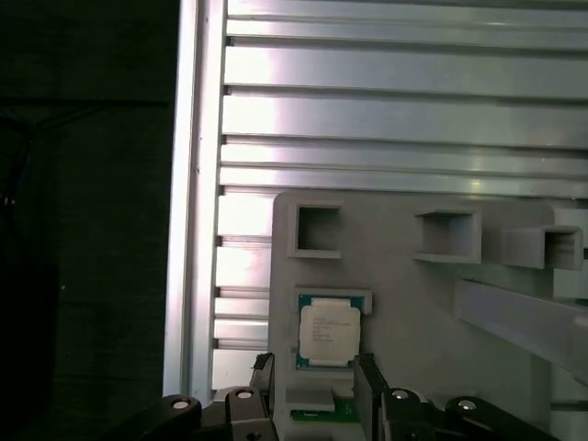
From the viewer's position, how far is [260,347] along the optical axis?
280 millimetres

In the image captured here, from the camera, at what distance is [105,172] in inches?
43.64

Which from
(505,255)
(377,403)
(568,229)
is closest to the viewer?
(377,403)

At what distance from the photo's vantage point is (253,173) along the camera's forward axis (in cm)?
28.5

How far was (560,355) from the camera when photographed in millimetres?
166

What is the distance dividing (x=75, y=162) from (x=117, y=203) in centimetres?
18.4

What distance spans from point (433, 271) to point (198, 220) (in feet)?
0.602

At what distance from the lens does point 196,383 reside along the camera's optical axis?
0.279 meters

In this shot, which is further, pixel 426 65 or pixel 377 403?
pixel 426 65

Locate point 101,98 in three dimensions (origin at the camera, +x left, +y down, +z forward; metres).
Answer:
(0.589, -0.390, 1.110)

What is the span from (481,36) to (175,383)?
0.362 meters

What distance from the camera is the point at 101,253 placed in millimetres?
1104

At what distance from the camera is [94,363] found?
1095 millimetres

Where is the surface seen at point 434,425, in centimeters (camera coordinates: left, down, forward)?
(-4.2, 6.0, 10.8)

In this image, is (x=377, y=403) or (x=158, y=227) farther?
(x=158, y=227)

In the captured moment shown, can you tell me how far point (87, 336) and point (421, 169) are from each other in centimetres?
115.4

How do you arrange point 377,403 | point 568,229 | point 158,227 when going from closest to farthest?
point 377,403
point 568,229
point 158,227

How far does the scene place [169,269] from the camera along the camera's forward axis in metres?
0.281

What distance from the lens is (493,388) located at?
274 mm

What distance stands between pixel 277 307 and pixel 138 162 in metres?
0.985

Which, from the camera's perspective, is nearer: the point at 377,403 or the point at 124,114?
the point at 377,403

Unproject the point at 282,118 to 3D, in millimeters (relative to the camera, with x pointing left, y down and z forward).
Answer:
(8, -84, 285)

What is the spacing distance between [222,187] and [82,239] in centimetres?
101.1
